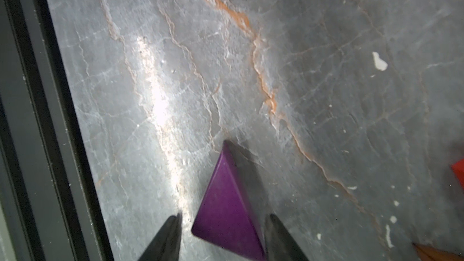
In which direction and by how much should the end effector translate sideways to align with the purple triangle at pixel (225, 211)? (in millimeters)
right by 1
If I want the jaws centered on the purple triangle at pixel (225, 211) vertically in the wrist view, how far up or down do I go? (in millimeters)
up by 4
